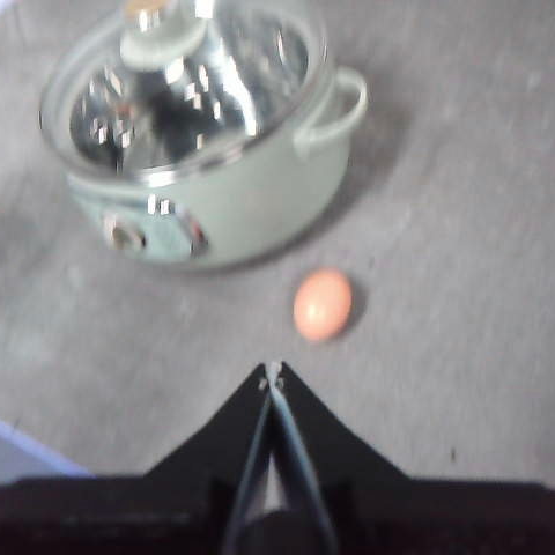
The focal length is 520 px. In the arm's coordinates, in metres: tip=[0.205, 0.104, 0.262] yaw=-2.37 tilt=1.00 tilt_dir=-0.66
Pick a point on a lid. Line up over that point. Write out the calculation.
Lid: pixel (123, 86)
Going straight down, the gripper lands at: (347, 542)
Gap right in the picture ≈ -0.176 m
Gap up in the picture ≈ 0.372 m
Picture right, in the arm's axes = (cos(yaw), sin(yaw)) = (cos(-2.37), sin(-2.37)) = (-0.717, -0.697)
Picture up, in the arm's axes = (-sin(yaw), cos(yaw)) = (0.697, -0.717)
Move = gap right × picture right + gap up × picture up = -0.176 × (-0.717, -0.697) + 0.372 × (0.697, -0.717) = (0.385, -0.144) m
Target = tip + move = (0.205, 0.104) + (0.385, -0.144) = (0.590, -0.040) m
Length of the move = √(0.385² + (-0.144)²) = 0.411 m
Already lined up (within 0.02 m)? 0.411 ≥ 0.02, so no
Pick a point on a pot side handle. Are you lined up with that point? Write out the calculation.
Pot side handle: pixel (311, 138)
Going straight down, the gripper lands at: (347, 542)
Gap right in the picture ≈ 0.001 m
Gap up in the picture ≈ 0.236 m
Picture right, in the arm's axes = (cos(yaw), sin(yaw)) = (cos(-2.37), sin(-2.37)) = (-0.717, -0.697)
Picture up, in the arm's axes = (-sin(yaw), cos(yaw)) = (0.697, -0.717)
Move = gap right × picture right + gap up × picture up = 0.001 × (-0.717, -0.697) + 0.236 × (0.697, -0.717) = (0.164, -0.170) m
Target = tip + move = (0.205, 0.104) + (0.164, -0.170) = (0.369, -0.066) m
Length of the move = √(0.164² + (-0.170)²) = 0.236 m
Lined up (within 0.02 m)? 0.236 ≥ 0.02, so no
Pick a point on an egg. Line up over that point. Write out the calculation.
Egg: pixel (324, 297)
Going straight down, the gripper lands at: (347, 542)
Gap right in the picture ≈ -0.003 m
Gap up in the picture ≈ 0.159 m
Picture right, in the arm's axes = (cos(yaw), sin(yaw)) = (cos(-2.37), sin(-2.37)) = (-0.717, -0.697)
Picture up, in the arm's axes = (-sin(yaw), cos(yaw)) = (0.697, -0.717)
Move = gap right × picture right + gap up × picture up = -0.003 × (-0.717, -0.697) + 0.159 × (0.697, -0.717) = (0.113, -0.112) m
Target = tip + move = (0.205, 0.104) + (0.113, -0.112) = (0.318, -0.008) m
Length of the move = √(0.113² + (-0.112)²) = 0.159 m
Already lined up (within 0.02 m)? 0.159 ≥ 0.02, so no
